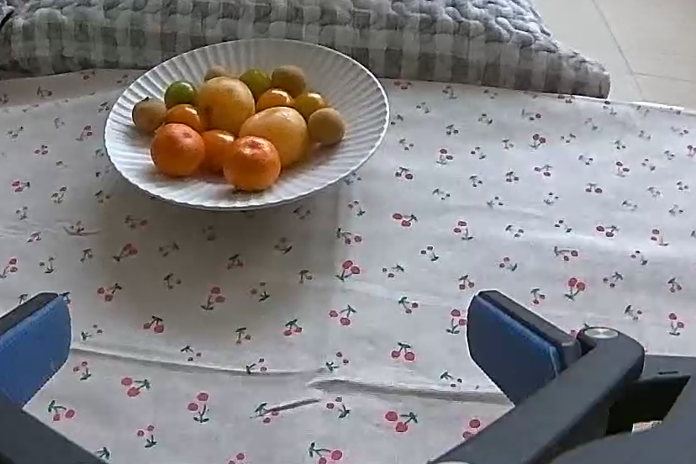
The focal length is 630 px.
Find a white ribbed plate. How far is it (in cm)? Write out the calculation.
Pixel: (350, 87)
Edge pixels: (107, 150), (386, 99)
Apparent size = √((386 - 107)² + (150 - 99)²) = 284 px
Actual size ≈ 21.2 cm
Distance from the camera = focal length × actual size / apparent size = 630 × 21.2 / 284 = 47.0 cm
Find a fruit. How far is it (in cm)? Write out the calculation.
Pixel: (252, 167)
Edge pixels: (224, 163), (281, 163)
Apparent size = 281 - 224 = 57 px
Actual size ≈ 3.7 cm
Distance from the camera = focal length × actual size / apparent size = 630 × 3.7 / 57 = 40.9 cm
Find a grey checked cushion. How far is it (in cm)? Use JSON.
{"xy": [410, 12], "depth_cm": 55.4}
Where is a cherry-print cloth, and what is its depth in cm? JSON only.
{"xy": [298, 334], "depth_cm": 35.9}
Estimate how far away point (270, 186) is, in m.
0.416
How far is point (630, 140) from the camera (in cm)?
47.9
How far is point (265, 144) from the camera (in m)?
0.415
